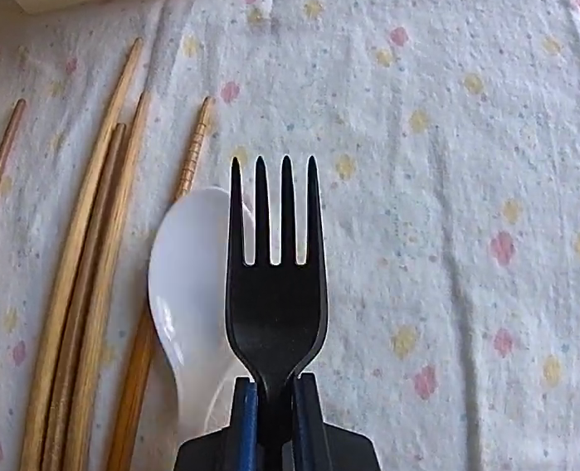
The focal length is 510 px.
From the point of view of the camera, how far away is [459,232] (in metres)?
0.158

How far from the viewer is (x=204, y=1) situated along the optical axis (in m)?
0.207

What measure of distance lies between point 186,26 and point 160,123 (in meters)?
0.048

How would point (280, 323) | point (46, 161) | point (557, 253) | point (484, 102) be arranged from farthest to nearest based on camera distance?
point (46, 161), point (484, 102), point (557, 253), point (280, 323)

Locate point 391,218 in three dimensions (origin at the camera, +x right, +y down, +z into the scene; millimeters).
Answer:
(33, -6, 164)

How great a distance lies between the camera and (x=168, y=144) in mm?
187

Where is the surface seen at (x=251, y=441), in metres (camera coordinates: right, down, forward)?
(-0.007, 0.040, 0.094)

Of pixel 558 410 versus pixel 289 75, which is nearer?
pixel 558 410

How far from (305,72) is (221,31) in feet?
0.141

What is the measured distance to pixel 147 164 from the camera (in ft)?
0.608

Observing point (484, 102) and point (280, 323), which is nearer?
point (280, 323)

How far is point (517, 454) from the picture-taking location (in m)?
0.133

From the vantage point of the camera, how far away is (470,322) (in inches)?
5.85

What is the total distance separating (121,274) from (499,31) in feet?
0.564

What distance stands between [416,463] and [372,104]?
0.122 meters

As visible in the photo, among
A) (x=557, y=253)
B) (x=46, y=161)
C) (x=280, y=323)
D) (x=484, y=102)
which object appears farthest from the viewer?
(x=46, y=161)

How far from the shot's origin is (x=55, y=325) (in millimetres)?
167

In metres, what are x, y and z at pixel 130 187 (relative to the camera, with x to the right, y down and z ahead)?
(-0.058, -0.018, 0.182)

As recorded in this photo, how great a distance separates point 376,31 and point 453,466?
159 mm

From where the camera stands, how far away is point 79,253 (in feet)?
0.584

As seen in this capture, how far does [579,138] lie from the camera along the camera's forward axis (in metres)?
0.161

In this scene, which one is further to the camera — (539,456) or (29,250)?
(29,250)

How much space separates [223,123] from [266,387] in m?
0.105
